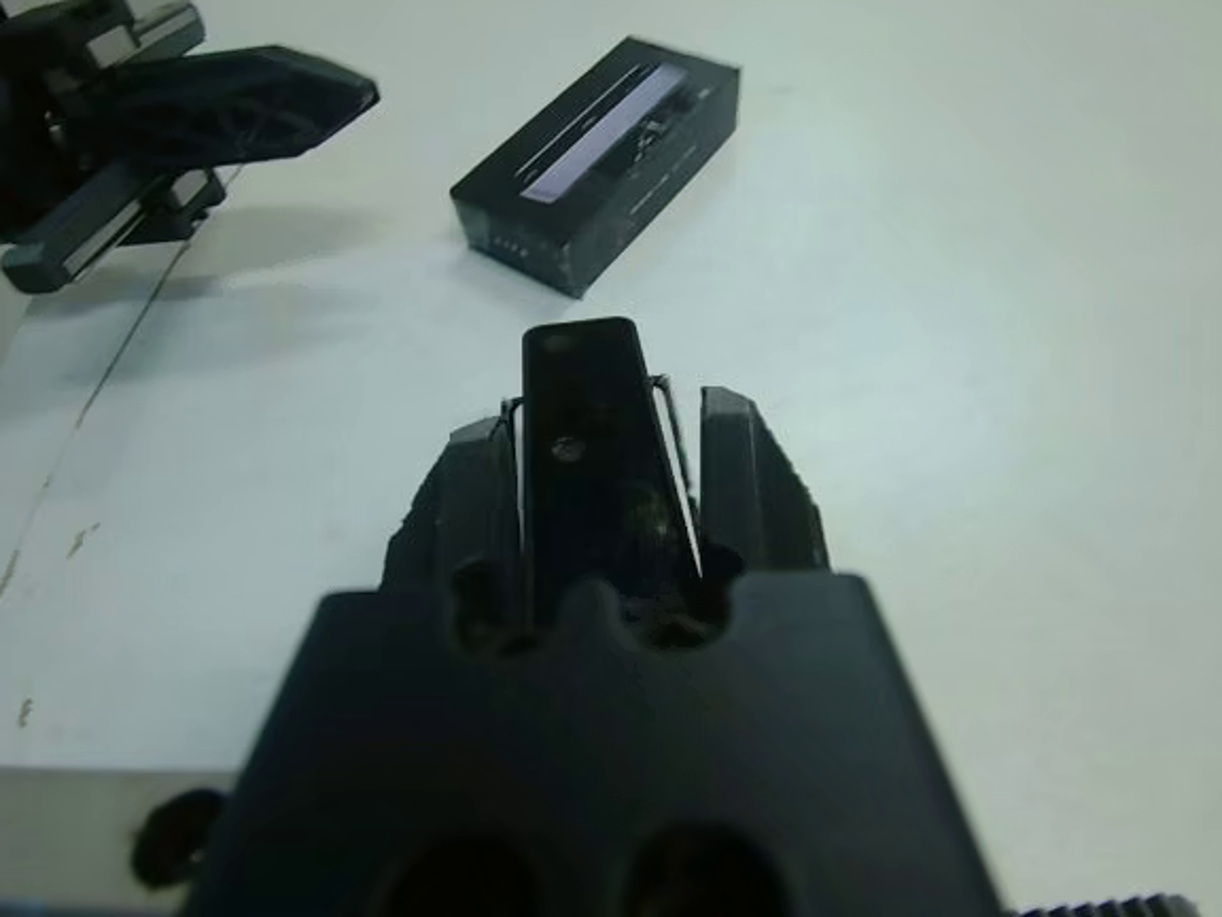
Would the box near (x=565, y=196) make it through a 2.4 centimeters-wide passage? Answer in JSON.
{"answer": false}

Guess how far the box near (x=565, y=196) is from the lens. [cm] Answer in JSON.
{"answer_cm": 21.5}

